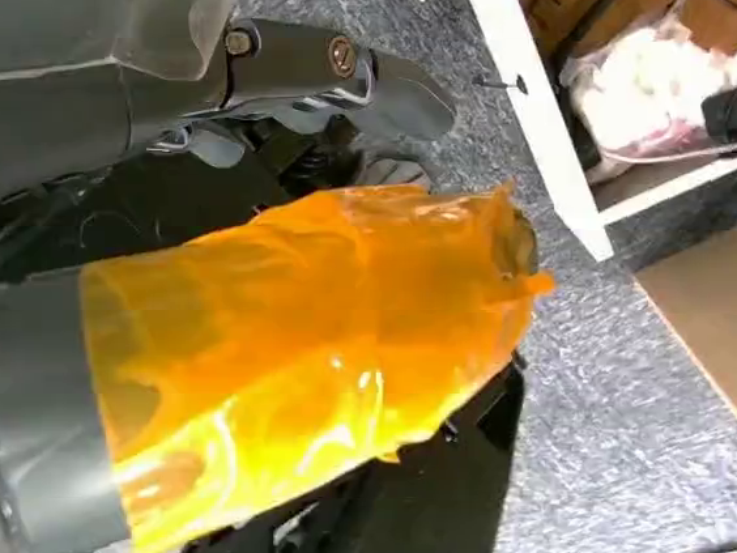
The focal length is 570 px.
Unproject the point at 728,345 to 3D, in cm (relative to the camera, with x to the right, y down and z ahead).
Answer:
(31.3, 6.1, 53.4)

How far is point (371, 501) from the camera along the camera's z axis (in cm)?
22.4

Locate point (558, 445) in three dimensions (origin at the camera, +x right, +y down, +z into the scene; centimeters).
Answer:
(25.0, 22.4, 78.8)

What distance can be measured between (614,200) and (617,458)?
1.356 ft

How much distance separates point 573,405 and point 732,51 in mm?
445

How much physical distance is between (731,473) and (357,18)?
0.739 m

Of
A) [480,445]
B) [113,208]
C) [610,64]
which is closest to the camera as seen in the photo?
[113,208]

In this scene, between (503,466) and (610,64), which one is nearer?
(503,466)

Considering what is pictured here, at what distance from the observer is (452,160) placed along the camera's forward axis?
62.6cm

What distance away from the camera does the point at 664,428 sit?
76.8cm

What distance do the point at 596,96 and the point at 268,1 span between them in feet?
1.049

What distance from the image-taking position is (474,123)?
1.993 ft

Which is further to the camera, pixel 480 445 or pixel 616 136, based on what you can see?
pixel 616 136

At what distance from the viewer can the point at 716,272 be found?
0.610 m

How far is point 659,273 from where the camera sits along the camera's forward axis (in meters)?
0.651

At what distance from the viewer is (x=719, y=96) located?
0.498 meters

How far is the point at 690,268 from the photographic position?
2.075ft

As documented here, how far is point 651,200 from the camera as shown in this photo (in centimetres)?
52.9

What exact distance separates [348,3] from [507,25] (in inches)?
6.82

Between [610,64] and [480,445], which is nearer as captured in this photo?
[480,445]

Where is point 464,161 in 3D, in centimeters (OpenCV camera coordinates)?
(10.1, -12.4, 62.6)

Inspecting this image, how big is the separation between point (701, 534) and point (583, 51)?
2.310 feet

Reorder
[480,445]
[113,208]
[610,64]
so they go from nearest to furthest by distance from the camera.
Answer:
[113,208] → [480,445] → [610,64]
